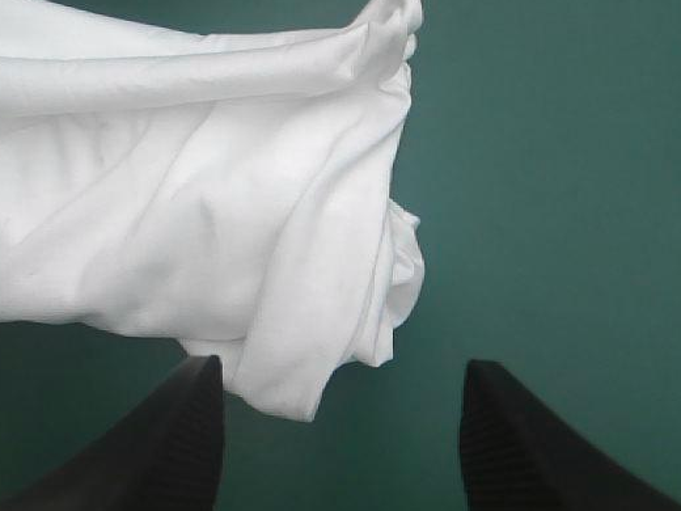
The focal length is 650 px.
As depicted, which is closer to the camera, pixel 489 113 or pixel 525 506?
pixel 525 506

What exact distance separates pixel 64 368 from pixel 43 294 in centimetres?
7.0

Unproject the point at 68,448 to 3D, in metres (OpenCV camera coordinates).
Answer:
(-0.129, 0.091, 0.311)

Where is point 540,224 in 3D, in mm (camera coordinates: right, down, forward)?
(94, -15, 307)

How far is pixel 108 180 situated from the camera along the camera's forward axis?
0.844ft

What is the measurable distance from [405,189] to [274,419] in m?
0.13

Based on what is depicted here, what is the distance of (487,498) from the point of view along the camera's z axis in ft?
0.35

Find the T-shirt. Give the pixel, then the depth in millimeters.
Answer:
[207, 199], 248 millimeters

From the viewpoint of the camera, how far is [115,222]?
0.26m

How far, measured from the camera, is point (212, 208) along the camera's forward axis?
9.74 inches

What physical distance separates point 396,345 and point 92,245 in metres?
0.14

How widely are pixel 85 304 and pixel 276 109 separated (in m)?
0.11

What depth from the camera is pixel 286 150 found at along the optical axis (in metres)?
0.26

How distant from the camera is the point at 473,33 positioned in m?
0.31

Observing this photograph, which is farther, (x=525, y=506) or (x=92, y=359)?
(x=92, y=359)

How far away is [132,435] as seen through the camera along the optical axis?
89mm

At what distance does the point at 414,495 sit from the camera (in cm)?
30.9
